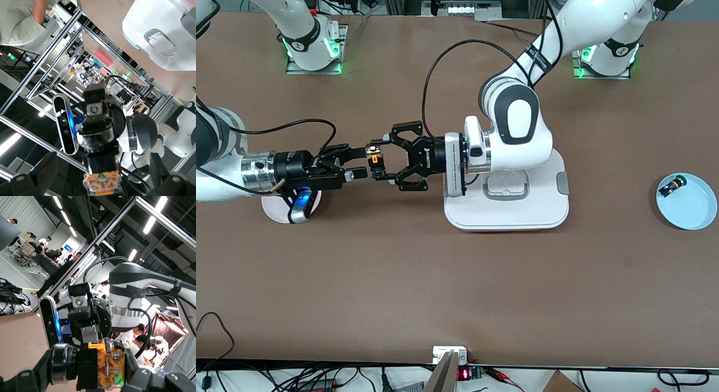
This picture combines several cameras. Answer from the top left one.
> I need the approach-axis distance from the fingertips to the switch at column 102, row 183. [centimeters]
approx. 6.1 centimeters
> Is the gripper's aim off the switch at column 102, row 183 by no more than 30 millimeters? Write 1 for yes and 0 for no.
0
